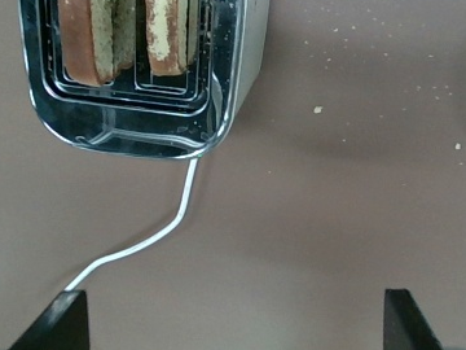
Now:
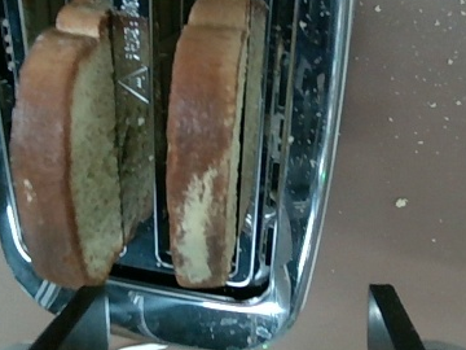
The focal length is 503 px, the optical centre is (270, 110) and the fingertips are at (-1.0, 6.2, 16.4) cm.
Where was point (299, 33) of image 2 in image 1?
out of view
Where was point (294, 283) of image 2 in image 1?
[224, 95]
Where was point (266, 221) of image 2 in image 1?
[204, 55]
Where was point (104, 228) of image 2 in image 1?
[104, 48]
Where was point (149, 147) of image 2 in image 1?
[131, 2]
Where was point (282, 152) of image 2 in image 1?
out of view
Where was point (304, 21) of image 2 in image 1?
out of view
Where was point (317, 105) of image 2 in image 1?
out of view
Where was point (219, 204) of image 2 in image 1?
out of view
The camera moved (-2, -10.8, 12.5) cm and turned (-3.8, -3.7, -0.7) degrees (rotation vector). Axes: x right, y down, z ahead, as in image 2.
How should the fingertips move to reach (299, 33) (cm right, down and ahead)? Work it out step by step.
Same point in image 1: out of view, so can't triangulate
Estimated depth ≈ 17.1 cm
Right of the camera = (x − centre x) × depth / focal length = (299 − 270) × 17.1 / 503 = 1.0 cm
Down from the camera = (y − centre y) × depth / focal length = (33 − 110) × 17.1 / 503 = -2.6 cm
From the fingertips = (right, down, depth) − fingertips = (1.0, -2.6, 17.1) − (-1.0, 6.2, 16.4) = (2.0, -8.8, 0.7) cm
Between the fingers? no
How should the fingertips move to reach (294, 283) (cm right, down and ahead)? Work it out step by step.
Same point in image 1: (224, 95)
Lens distortion: small
Corrected for the turn = (224, 95) rotated by (3.8, 3.7, 0.7) degrees = (257, 61)
Parallax in y = 61 − 283 = -222 px
Pixels from centre = 61 − 110 = -49 px
Depth = (focal length × move down − pixels from centre × move ahead) / parallax = (503 × (-10.8) − (-49) × 12.5) / (-222) = (-5432.4 − (-612.5)) / (-222) = -4819.9 / (-222) = 21.7 cm
Right of the camera = (x − centre x) × depth / focal length = (294 − 270) × 21.7 / 503 = 1.0 cm
Down from the camera = (y − centre y) × depth / focal length = (283 − 110) × 21.7 / 503 = 7.5 cm
From the fingertips = (right, down, depth) − fingertips = (1.0, 7.5, 21.7) − (-1.0, 6.2, 16.4) = (2.0, 1.3, 5.3) cm
Between the fingers? no
